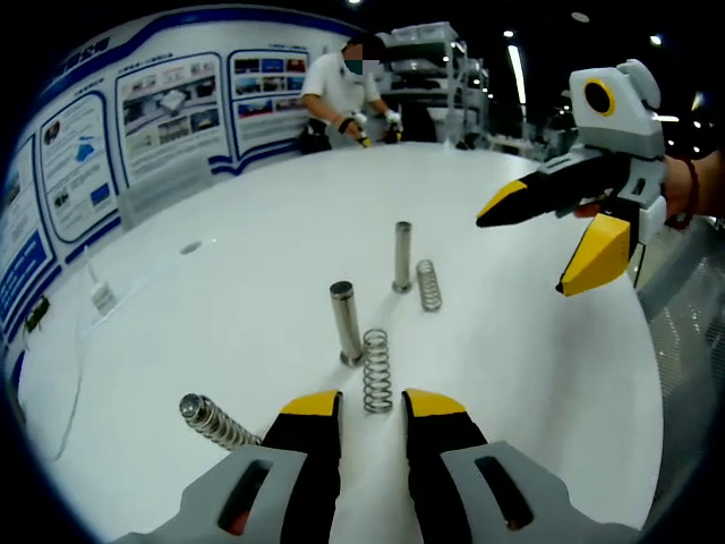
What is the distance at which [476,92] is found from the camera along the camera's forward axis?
91.07 inches

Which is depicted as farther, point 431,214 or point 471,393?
point 431,214

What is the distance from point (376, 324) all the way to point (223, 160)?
2.206 metres

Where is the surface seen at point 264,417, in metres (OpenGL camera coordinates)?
(-0.060, -0.081, -0.113)

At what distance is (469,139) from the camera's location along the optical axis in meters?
1.146

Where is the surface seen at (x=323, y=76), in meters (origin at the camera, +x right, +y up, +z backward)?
(-0.249, 1.132, -0.982)

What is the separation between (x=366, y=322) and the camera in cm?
17.4

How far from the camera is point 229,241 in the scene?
305 millimetres

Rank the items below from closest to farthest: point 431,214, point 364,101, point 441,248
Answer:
point 441,248, point 431,214, point 364,101

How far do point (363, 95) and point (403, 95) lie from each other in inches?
42.43

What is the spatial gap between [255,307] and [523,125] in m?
5.916

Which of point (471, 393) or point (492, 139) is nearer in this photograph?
point (471, 393)

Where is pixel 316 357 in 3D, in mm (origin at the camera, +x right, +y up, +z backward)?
(-34, -52, -150)

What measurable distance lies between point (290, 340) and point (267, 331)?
22 mm

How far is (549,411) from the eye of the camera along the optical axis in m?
0.097

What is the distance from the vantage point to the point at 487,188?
1.530ft

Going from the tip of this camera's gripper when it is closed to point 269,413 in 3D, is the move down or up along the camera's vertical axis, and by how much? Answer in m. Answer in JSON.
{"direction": "down", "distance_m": 0.020}

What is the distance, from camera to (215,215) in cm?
41.8

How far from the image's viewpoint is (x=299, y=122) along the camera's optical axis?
6.861 ft

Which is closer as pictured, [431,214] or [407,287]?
[407,287]

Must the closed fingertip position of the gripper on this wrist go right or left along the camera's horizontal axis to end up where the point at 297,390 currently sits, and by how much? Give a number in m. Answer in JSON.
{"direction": "left", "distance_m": 0.046}

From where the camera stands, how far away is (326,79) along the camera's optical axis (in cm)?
100.5

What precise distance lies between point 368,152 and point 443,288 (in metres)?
0.975

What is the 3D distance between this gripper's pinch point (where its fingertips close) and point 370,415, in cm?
1.6

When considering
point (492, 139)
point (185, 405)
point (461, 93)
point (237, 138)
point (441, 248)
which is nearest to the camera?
point (185, 405)

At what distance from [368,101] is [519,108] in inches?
183.57

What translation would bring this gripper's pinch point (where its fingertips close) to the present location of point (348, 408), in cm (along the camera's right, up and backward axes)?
(-1.4, -1.4, -0.4)
